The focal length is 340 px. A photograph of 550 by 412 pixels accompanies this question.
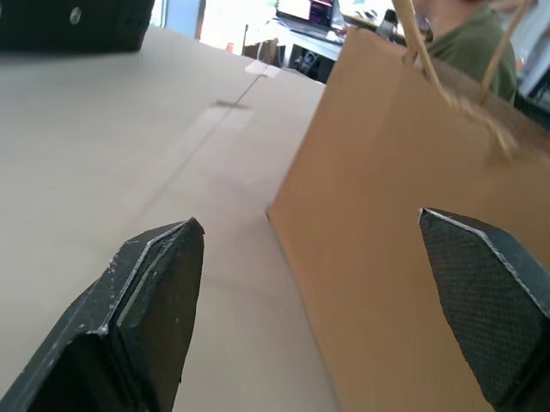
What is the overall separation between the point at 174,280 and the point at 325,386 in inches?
5.96

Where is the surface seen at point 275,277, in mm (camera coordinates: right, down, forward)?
(1, 51, 243)

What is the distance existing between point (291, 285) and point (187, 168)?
155 millimetres

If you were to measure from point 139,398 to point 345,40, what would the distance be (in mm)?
217

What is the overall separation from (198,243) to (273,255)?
0.559 ft

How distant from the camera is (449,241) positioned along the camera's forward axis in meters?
0.08

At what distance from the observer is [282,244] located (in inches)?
10.68

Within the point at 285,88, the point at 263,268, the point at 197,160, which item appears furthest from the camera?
the point at 285,88

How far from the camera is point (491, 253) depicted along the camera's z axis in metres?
0.07

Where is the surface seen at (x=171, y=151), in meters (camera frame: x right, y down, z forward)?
(-0.103, -0.056, 0.339)

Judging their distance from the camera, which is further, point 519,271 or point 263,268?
point 263,268

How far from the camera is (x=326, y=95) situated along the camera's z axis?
0.23 meters

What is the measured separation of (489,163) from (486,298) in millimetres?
63

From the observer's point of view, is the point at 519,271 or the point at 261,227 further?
the point at 261,227

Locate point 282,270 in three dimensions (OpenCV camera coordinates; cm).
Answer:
(0.6, 4.7, 25.0)

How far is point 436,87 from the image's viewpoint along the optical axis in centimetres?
13.9

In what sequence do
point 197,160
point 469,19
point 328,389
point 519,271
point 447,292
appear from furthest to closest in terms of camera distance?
point 469,19
point 197,160
point 328,389
point 447,292
point 519,271

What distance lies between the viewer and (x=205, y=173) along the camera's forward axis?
1.060ft

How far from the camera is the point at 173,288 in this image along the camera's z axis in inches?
2.78

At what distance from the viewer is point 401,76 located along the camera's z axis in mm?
161

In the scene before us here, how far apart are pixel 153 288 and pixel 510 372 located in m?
0.07

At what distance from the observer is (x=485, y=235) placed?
0.07 meters

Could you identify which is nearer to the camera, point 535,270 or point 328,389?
point 535,270
